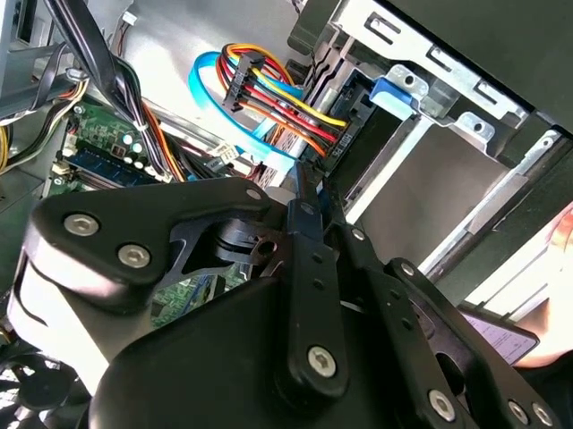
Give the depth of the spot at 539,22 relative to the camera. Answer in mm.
111 millimeters
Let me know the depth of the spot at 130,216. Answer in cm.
7.9 centimeters
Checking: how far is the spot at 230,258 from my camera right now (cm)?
11.1 centimeters
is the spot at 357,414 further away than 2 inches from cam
yes
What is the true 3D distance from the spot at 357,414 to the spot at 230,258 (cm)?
6.0 centimeters
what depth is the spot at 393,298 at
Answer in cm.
9.3 centimeters
